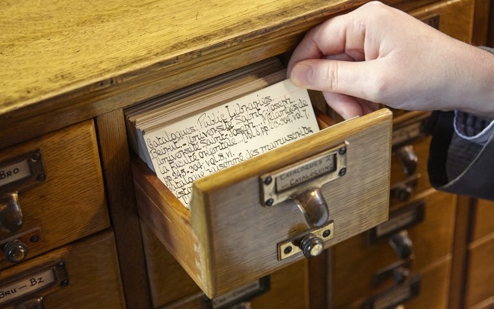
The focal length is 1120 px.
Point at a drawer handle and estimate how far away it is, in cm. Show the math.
Pixel: (305, 183)
Edge pixels: (264, 206), (346, 160)
Size in the image = sqrt((346 - 264)**2 + (206 - 160)**2) = 94 px
Physical size ~ 6.3 cm
Distance from the camera = focal length * physical size / size in the image = 1120 * 6.3 / 94 = 75.1 cm
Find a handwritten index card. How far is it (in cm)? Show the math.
Pixel: (228, 135)
Edge pixels: (154, 166), (309, 102)
Size in the image = sqrt((309 - 154)**2 + (166 - 102)**2) = 168 px
Physical size ~ 12.2 cm
Distance from the camera = focal length * physical size / size in the image = 1120 * 12.2 / 168 = 81.3 cm
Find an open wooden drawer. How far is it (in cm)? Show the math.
Pixel: (271, 203)
Edge pixels: (163, 244), (389, 163)
Size in the image = sqrt((389 - 163)**2 + (244 - 163)**2) = 240 px
Physical size ~ 16.2 cm
Distance from the camera = focal length * physical size / size in the image = 1120 * 16.2 / 240 = 75.6 cm
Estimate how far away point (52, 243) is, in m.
0.802
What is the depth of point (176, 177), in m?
0.790
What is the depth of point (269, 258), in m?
0.768
